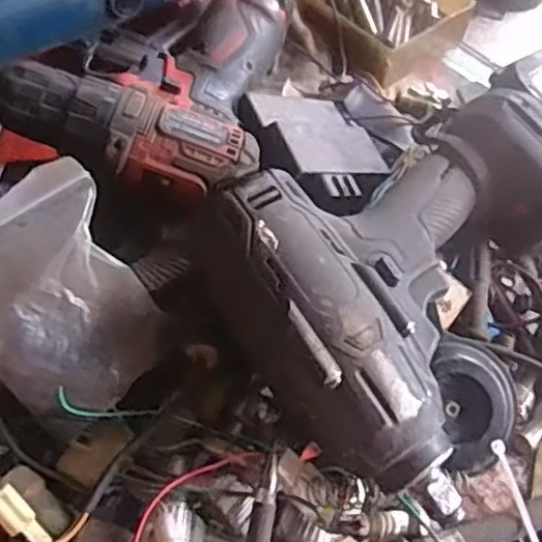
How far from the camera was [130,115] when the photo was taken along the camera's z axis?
365mm

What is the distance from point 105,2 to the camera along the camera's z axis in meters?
0.44

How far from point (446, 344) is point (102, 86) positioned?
0.739 ft

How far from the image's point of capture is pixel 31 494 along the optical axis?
1.050 ft

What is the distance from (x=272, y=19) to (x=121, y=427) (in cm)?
27.4

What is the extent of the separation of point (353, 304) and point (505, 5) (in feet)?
7.29

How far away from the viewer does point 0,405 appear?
35.3 centimetres

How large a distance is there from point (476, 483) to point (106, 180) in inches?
9.70

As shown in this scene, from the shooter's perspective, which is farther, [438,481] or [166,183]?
[166,183]

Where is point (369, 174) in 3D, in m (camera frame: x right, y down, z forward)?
(0.058, -0.057, 0.413)

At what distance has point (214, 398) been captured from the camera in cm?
35.9

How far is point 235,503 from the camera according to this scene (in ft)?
1.08

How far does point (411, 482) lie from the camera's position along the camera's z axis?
0.31 m

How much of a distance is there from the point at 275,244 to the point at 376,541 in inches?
5.60

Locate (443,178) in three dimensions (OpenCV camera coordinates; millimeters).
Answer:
(93, -50, 379)

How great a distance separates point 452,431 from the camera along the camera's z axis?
1.176 feet

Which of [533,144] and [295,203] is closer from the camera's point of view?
[295,203]

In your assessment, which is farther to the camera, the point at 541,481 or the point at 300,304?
the point at 541,481

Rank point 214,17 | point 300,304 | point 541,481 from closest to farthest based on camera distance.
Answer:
point 300,304 < point 541,481 < point 214,17

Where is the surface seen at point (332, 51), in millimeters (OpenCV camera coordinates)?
(45, -163, 513)

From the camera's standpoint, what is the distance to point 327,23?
0.52 metres

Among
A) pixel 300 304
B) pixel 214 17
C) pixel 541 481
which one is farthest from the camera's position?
pixel 214 17
